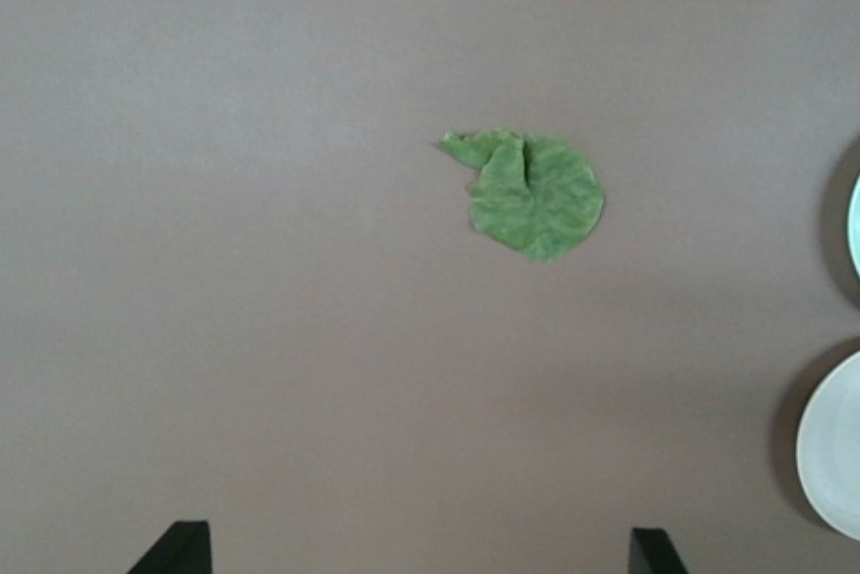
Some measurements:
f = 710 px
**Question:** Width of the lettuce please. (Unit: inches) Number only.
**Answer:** 4.4

